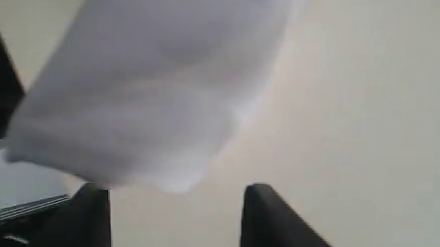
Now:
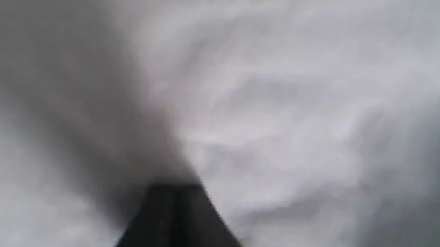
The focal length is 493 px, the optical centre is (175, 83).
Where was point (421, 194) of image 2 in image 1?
out of view
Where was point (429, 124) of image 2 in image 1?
out of view
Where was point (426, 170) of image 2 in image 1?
out of view
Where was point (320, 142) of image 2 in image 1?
out of view
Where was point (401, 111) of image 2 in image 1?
out of view
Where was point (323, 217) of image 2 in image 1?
out of view
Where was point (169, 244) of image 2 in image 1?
on the gripper
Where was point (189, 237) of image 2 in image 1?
on the gripper
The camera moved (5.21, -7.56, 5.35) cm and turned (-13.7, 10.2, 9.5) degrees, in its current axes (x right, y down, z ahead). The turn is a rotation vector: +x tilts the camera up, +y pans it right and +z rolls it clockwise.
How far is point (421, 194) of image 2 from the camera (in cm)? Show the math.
In image 1: out of view, so can't triangulate
Depth ~ 12.5 cm
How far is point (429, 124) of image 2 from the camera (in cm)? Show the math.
In image 1: out of view, so can't triangulate
Depth ~ 12.0 cm
